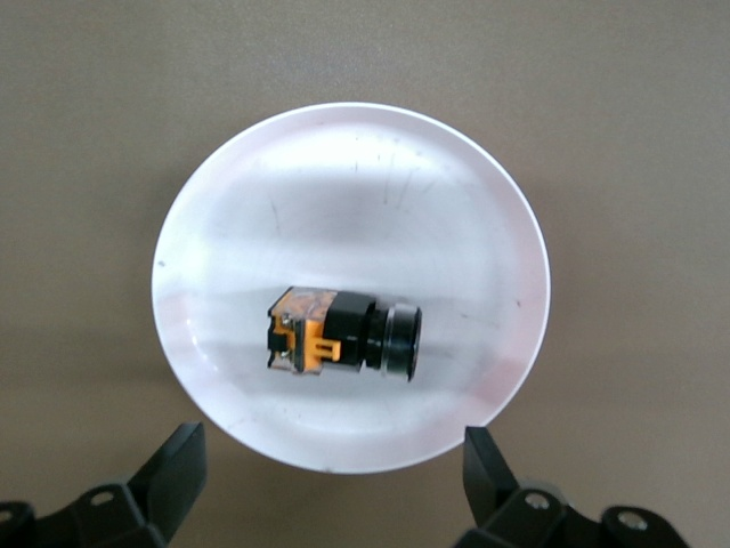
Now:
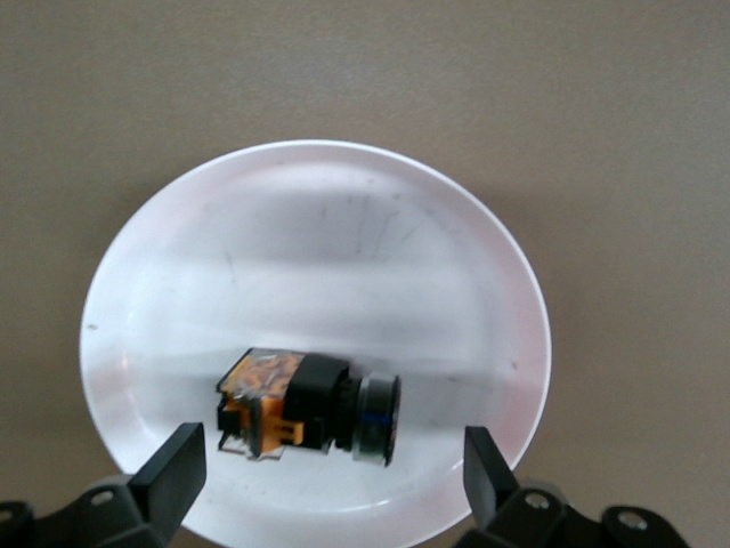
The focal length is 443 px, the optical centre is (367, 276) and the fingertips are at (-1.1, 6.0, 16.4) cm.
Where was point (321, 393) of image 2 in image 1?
[355, 319]
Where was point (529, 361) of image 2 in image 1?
[531, 300]
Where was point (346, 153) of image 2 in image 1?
[375, 114]
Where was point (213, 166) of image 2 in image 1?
[265, 125]
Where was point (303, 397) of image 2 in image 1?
[340, 322]
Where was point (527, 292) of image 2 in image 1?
[531, 239]
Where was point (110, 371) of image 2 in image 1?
[173, 304]
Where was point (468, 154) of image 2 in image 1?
[481, 117]
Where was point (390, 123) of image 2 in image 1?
[414, 89]
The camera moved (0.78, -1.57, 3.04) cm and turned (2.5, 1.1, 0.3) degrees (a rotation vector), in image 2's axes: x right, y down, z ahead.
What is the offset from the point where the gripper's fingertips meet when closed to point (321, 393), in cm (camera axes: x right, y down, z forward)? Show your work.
In image 1: (355, 319)
Lens distortion: small
Corrected for the turn = (355, 319) rotated by (-2.5, -1.1, -0.3) degrees = (347, 339)
Parallax in y = 339 - 393 = -54 px
Pixels from centre = 339 - 276 = 63 px
Depth = (focal length * move down - pixels from centre * move ahead) / parallax = (443 * (-1.57) - 63 * 3.04) / (-54) = (-695.51 - 191.52) / (-54) = -887.03 / (-54) = 16.4 cm
Right of the camera = (x - centre x) * depth / focal length = (321 - 367) * 16.4 / 443 = -1.7 cm
Down from the camera = (y - centre y) * depth / focal length = (393 - 276) * 16.4 / 443 = 4.3 cm
Offset = (right, down, depth) - fingertips = (-1.7, 4.3, 16.4) - (-1.1, 6.0, 16.4) = (-0.6, -1.7, 0.0) cm
Between the fingers? maybe
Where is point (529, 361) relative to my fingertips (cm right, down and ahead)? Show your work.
In image 1: (531, 300)
Lens distortion: small
Corrected for the turn = (531, 300) rotated by (-2.5, -1.1, -0.3) degrees = (522, 318)
Parallax in y = 318 - 361 = -43 px
Pixels from centre = 318 - 276 = 42 px
Depth = (focal length * move down - pixels from centre * move ahead) / parallax = (443 * (-1.57) - 42 * 3.04) / (-43) = (-695.51 - 127.68) / (-43) = -823.19 / (-43) = 19.1 cm
Right of the camera = (x - centre x) * depth / focal length = (529 - 367) * 19.1 / 443 = 7.0 cm
Down from the camera = (y - centre y) * depth / focal length = (361 - 276) * 19.1 / 443 = 3.7 cm
Offset = (right, down, depth) - fingertips = (7.0, 3.7, 19.1) - (-1.1, 6.0, 16.4) = (8.1, -2.3, 2.7) cm
Between the fingers? no
